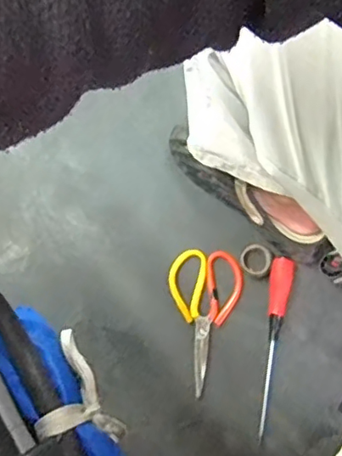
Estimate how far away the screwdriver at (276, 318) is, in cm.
80.6
